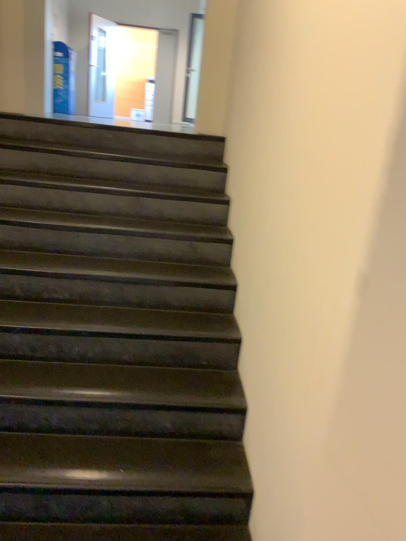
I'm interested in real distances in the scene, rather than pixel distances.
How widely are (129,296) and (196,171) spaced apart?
1.10 metres

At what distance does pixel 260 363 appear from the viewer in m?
1.63

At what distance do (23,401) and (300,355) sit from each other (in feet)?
3.79

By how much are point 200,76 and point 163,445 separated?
8.40ft

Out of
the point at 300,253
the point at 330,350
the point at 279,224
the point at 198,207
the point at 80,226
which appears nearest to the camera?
the point at 330,350

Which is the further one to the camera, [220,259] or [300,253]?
[220,259]

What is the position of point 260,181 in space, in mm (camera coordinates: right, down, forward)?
(239, -342, 1852)

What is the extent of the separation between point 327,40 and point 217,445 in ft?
4.92

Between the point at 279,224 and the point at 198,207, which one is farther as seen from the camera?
the point at 198,207

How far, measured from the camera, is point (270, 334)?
1522 millimetres

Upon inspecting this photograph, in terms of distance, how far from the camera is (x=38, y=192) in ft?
8.43

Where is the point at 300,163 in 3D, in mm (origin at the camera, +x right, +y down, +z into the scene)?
(293, -304, 1339)

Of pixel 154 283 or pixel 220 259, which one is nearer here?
pixel 154 283

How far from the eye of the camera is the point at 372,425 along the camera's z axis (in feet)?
0.69

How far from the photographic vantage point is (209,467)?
5.57 feet

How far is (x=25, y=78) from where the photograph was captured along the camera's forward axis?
10.4 feet

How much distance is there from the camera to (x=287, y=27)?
62.5 inches

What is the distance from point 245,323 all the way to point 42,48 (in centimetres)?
281

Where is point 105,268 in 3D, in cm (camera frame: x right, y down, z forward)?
(-49, 2, 229)

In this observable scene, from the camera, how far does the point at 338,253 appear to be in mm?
1027

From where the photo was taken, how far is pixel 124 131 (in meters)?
3.08

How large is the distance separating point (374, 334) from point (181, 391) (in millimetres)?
1742

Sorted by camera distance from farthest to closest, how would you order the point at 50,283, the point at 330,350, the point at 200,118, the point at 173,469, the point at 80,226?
the point at 200,118, the point at 80,226, the point at 50,283, the point at 173,469, the point at 330,350
